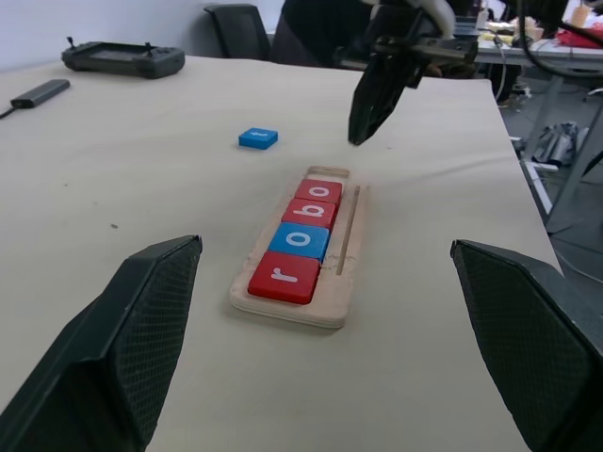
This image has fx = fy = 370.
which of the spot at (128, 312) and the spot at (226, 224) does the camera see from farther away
The spot at (226, 224).
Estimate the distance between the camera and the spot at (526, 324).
2.8 inches.
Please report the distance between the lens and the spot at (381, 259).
9.2 inches.
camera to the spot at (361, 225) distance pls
10.2 inches.
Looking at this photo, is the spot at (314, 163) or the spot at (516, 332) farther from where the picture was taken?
The spot at (314, 163).
